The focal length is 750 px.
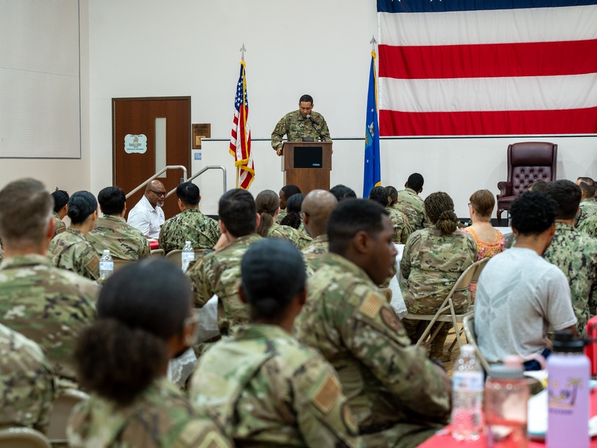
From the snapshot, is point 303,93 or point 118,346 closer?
point 118,346

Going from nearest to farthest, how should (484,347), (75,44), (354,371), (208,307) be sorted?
(354,371) → (484,347) → (208,307) → (75,44)

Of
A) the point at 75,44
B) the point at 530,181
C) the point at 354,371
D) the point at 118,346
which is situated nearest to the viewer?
the point at 118,346

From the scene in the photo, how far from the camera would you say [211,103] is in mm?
12219

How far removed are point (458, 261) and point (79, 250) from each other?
230 cm

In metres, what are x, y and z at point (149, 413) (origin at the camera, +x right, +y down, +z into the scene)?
(-0.25, 0.32, 1.26)

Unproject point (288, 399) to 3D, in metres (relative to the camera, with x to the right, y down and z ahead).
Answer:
(-0.02, 0.35, 1.49)

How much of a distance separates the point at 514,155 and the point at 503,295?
7867mm

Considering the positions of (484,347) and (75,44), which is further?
(75,44)

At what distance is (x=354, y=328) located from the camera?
189cm

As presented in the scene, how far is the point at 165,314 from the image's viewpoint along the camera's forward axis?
1334 millimetres

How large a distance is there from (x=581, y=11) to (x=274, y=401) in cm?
1047

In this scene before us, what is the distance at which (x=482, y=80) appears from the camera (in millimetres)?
10964

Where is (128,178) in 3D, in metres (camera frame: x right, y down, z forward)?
(-2.95, -0.79, 12.97)

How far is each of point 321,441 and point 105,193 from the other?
4035mm

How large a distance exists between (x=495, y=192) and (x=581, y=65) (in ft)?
7.11

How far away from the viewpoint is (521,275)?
2793 mm

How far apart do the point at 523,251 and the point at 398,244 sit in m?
3.04

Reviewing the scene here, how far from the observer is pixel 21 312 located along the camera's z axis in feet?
7.25

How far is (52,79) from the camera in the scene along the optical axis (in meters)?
12.1

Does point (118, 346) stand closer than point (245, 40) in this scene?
Yes

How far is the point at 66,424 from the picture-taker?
2180 mm

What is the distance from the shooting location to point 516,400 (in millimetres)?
1629
